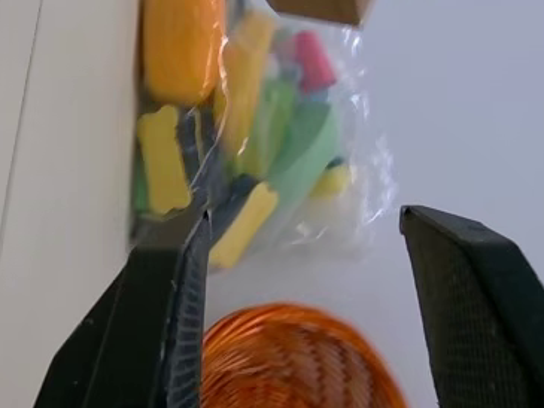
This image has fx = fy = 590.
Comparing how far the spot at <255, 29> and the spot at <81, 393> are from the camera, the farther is the spot at <255, 29>.
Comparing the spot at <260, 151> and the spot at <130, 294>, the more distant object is the spot at <260, 151>.
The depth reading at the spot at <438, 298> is 8.8 cm.
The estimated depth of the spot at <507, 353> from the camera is 6.6 cm.
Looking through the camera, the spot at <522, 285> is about 7.2 cm away.
